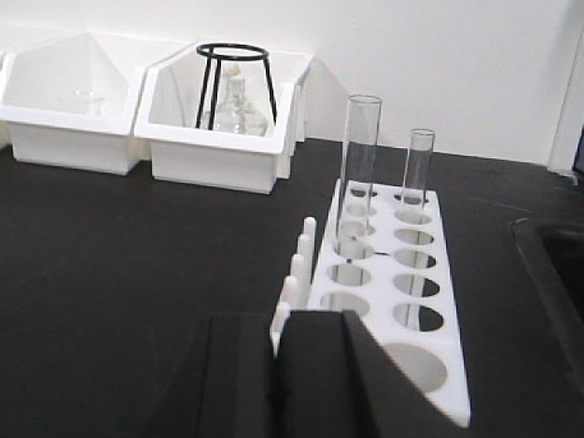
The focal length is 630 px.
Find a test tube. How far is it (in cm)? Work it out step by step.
Pixel: (422, 138)
Edges: (411, 204), (423, 129)
Apparent span = √((423 − 411)² + (204 − 129)²) = 76 px
Real span ≈ 4.9 cm
Distance from the camera = focal length × real span / apparent span = 630 × 4.9 / 76 = 40.6 cm
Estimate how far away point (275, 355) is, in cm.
10.4
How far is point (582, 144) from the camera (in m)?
0.771
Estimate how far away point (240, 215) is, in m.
0.610
